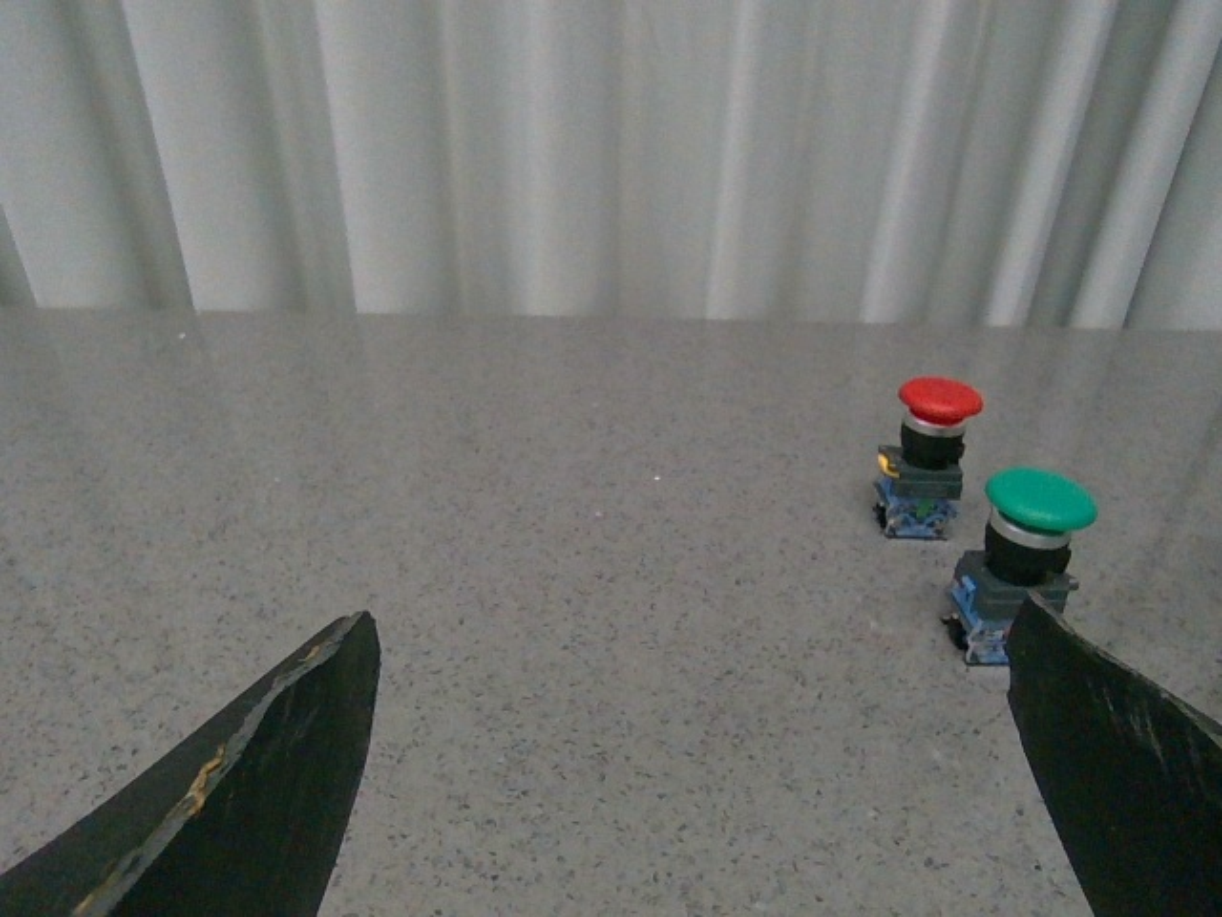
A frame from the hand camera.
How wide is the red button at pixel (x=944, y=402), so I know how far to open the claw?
0.035 metres.

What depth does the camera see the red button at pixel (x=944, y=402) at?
0.350 metres.

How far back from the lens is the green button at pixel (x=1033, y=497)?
0.279 metres.

